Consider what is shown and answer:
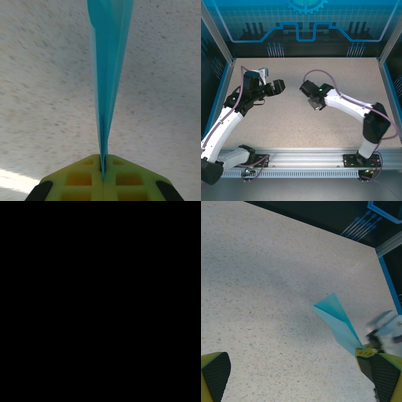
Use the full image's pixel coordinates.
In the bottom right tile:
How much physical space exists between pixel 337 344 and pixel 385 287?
431 mm

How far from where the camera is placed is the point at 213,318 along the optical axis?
0.325m

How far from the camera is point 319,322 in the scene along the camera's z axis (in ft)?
1.535

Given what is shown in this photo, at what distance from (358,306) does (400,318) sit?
0.376 m

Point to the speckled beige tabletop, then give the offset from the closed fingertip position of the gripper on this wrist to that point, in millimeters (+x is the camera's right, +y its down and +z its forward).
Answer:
[240,285], offset (-144, -72, 287)

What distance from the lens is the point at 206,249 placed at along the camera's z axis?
1.210 feet

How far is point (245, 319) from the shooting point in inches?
14.15

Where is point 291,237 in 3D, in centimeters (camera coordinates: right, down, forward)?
(-3.2, -20.9, 53.2)

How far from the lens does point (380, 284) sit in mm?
728

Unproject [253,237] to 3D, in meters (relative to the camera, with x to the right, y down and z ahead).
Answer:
(-0.134, -0.179, 0.451)

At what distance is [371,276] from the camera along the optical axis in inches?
28.06

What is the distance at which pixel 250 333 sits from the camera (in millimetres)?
355

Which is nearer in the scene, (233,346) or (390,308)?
(233,346)

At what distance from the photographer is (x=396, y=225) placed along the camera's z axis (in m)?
0.721

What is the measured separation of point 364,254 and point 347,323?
1.841 ft

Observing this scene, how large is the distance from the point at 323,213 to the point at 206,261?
1.463 feet

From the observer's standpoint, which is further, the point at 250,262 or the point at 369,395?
the point at 369,395

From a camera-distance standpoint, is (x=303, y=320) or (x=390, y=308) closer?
(x=303, y=320)
